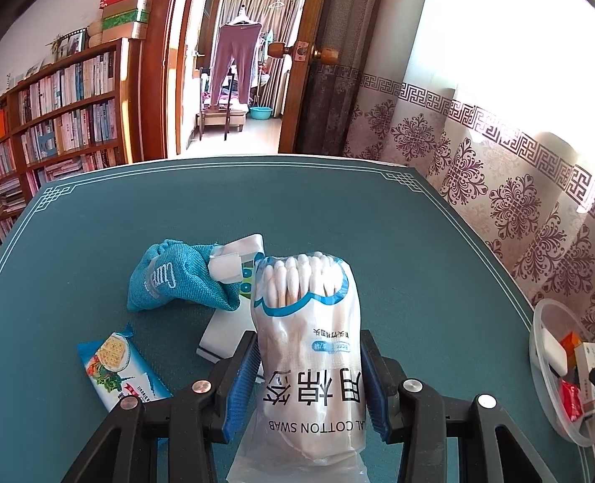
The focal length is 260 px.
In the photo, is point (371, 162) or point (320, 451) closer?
point (320, 451)

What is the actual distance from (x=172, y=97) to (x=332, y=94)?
0.97m

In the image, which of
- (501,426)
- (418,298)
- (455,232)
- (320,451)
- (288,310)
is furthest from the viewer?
(455,232)

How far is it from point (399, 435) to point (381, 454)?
0.371 ft

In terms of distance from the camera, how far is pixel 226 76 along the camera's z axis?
2121 millimetres

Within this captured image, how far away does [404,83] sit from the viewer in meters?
0.54

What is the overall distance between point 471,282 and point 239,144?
9.343ft

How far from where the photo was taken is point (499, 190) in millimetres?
374

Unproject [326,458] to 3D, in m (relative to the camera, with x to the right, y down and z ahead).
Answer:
(0.009, 0.070, 0.062)

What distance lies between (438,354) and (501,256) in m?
0.38

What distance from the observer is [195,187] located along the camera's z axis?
33.0 centimetres

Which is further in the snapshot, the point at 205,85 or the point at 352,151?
the point at 205,85

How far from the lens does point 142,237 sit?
0.25m

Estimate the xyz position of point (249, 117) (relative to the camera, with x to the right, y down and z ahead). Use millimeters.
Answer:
(-754, -1943, 3657)

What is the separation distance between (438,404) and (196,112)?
334.9cm

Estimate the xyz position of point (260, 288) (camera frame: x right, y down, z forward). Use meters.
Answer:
(-0.016, 0.020, 0.110)

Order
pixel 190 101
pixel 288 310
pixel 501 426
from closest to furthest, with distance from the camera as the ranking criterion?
pixel 501 426 → pixel 288 310 → pixel 190 101

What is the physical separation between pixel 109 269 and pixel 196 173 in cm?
20.3

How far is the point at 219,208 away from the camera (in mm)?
303

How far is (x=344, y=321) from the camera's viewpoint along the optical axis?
0.318 ft

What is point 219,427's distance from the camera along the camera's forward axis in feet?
0.20

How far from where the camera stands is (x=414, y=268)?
0.27 metres

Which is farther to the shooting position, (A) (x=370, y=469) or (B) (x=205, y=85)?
(B) (x=205, y=85)
